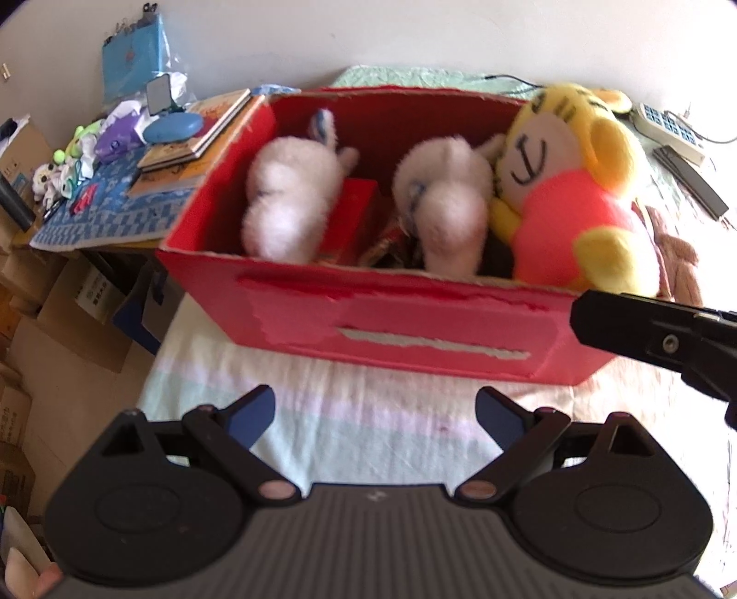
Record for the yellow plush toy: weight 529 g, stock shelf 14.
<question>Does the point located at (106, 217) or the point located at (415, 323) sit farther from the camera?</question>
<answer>The point located at (106, 217).</answer>
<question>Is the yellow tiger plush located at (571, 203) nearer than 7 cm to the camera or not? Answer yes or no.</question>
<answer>No.</answer>
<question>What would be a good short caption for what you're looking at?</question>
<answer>A robot gripper faces a red box filled with plush toys.</answer>
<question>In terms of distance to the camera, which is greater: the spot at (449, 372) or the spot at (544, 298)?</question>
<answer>The spot at (449, 372).</answer>
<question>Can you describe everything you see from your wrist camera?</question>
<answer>A red open box holding plush toys, including two fluffy pale ones and a yellow one with a pinkish-red body, sits on a pale cloth-covered surface. To the left are books, small toys and a blue bag on a blue patterned covering, with cardboard boxes on the floor below. Black gripper parts fill the bottom of the view, and another black mechanical part reaches in from the right.</answer>
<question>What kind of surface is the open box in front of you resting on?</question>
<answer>It rests on a surface covered with a pale, softly coloured cloth.</answer>
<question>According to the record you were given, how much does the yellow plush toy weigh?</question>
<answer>The yellow plush toy weighs 529 g.</answer>
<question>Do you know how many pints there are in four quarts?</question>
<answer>Eight pints.</answer>
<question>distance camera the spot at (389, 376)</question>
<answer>25.7 cm.</answer>
